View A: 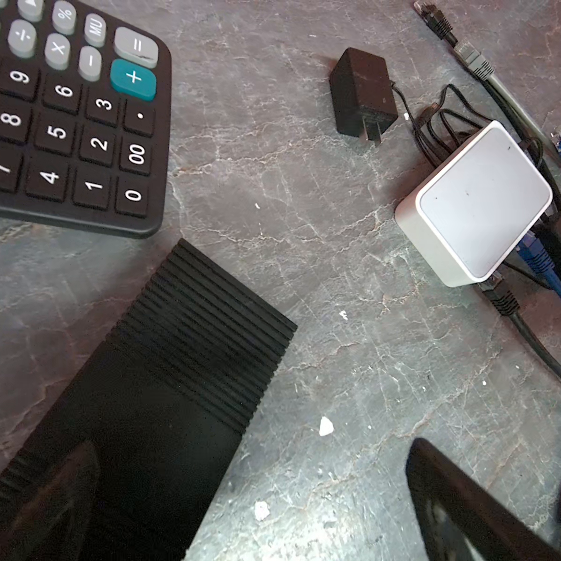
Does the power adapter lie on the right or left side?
right
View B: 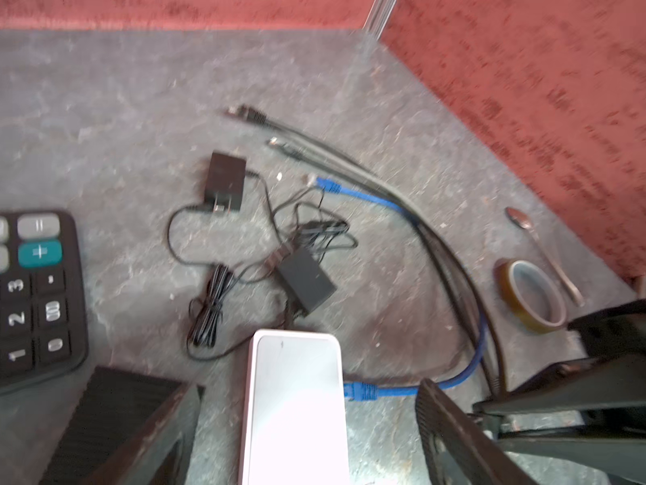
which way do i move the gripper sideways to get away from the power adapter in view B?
right
